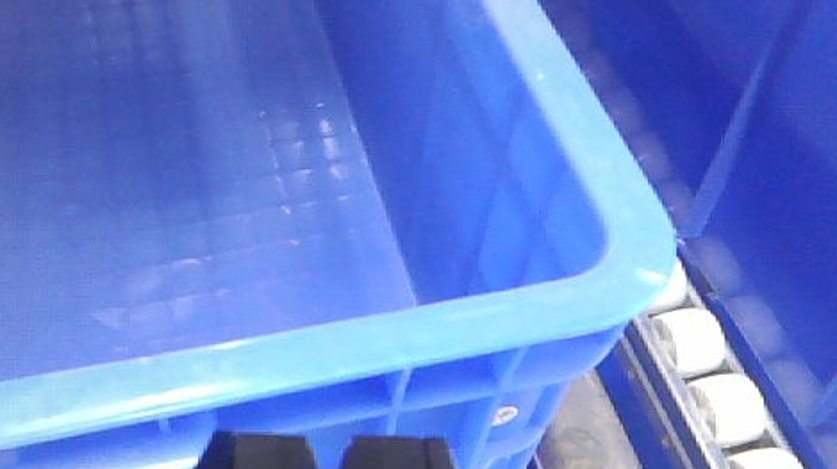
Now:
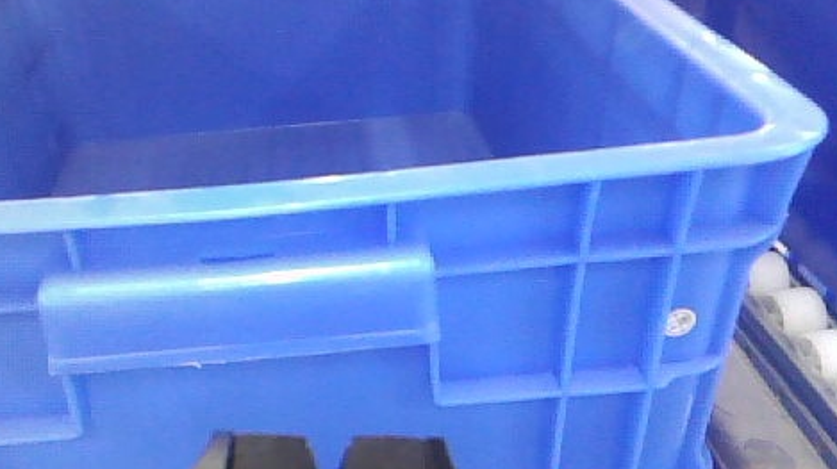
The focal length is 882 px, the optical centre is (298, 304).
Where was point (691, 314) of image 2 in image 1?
[513, 409]
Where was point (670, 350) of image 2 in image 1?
[491, 434]
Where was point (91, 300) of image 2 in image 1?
out of view
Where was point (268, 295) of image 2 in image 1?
out of view
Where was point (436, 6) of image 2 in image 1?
out of view
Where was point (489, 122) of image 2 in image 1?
out of view
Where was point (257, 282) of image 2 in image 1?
out of view
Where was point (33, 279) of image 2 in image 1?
out of view
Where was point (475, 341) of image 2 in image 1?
out of view
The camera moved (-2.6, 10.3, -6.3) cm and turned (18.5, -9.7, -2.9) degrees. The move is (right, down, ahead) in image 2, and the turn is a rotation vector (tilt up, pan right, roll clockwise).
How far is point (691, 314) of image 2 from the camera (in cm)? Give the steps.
Same point in image 1: (513, 409)
Lens distortion: small
Without the rotation = (513, 409) rotated by (-18.5, 9.7, 2.9) degrees = (699, 756)
Shift in y = 756 − 314 = 442 px
Pixels from centre = 756 − 304 = 452 px
Depth = (focal length × move down − pixels from centre × move ahead) / shift = (882 × 10.3 − 452 × (-6.3)) / 442 = (9084.6 − (-2847.6)) / 442 = 11932.2 / 442 = 27.0 cm
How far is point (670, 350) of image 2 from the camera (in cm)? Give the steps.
Same point in image 1: (491, 434)
Lens distortion: small
Without the rotation = (491, 434) rotated by (-18.5, 9.7, 2.9) degrees = (673, 786)
Shift in y = 786 − 350 = 436 px
Pixels from centre = 786 − 304 = 482 px
Depth = (focal length × move down − pixels from centre × move ahead) / shift = (882 × 10.3 − 482 × (-6.3)) / 436 = (9084.6 − (-3036.6)) / 436 = 12121.2 / 436 = 27.8 cm
